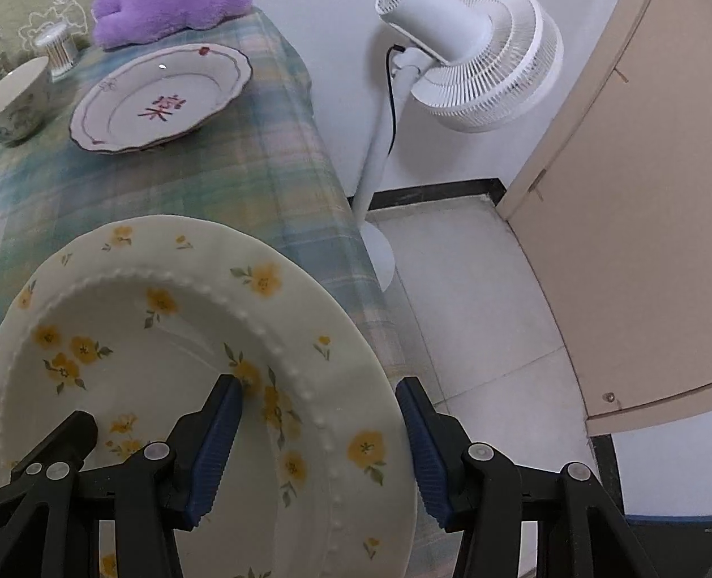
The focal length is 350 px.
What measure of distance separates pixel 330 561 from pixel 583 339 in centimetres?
114.4

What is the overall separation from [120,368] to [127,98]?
11.76 inches

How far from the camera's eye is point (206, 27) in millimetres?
340

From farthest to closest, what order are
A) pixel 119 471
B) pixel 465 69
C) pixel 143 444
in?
pixel 465 69 > pixel 143 444 > pixel 119 471

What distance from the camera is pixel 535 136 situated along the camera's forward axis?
931 mm

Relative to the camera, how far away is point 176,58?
0.27 metres

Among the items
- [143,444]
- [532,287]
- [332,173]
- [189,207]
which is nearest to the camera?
[143,444]

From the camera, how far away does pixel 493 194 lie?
122.1 cm

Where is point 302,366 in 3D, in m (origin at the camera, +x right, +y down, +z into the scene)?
(-0.016, 0.023, 0.102)

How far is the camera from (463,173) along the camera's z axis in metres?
1.09

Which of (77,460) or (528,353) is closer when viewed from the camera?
(77,460)

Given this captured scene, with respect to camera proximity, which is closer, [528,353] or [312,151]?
[312,151]

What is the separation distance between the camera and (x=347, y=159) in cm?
86.3

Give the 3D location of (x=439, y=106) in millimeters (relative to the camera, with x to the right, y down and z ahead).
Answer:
(133, -275, 468)

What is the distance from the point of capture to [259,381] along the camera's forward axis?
0.11 m

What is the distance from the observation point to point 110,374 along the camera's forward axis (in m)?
0.12

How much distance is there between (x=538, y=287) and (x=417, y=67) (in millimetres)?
911

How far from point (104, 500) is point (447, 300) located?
1046 mm

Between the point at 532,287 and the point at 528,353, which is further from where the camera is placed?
the point at 532,287

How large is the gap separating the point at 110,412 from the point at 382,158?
64.6cm

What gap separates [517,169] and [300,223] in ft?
3.64

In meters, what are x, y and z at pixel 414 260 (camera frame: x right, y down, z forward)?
(0.184, -0.089, 1.081)

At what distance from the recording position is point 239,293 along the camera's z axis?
0.11 metres
